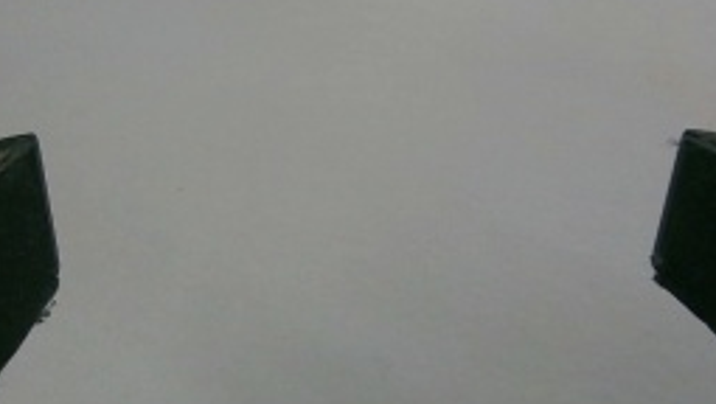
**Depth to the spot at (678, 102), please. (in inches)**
about 9.3 inches

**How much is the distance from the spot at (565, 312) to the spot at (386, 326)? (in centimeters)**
about 4.7 centimeters

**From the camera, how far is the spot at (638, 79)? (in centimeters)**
about 25.1 centimeters

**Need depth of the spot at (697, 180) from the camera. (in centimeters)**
about 8.1 centimeters

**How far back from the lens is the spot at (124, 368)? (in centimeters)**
about 15.8 centimeters

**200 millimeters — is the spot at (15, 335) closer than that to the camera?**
yes

